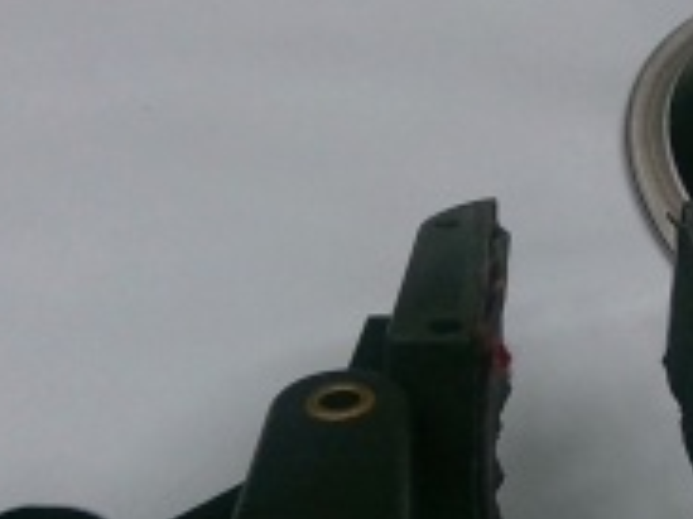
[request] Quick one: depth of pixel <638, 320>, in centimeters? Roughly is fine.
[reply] approx. 14 centimeters
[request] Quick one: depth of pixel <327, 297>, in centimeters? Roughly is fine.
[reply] approx. 16 centimeters
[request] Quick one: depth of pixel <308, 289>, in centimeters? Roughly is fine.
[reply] approx. 16 centimeters
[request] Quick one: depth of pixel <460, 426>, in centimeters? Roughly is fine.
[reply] approx. 7 centimeters
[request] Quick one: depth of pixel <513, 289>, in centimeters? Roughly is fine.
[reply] approx. 15 centimeters
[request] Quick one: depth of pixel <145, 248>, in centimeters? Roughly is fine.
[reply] approx. 17 centimeters
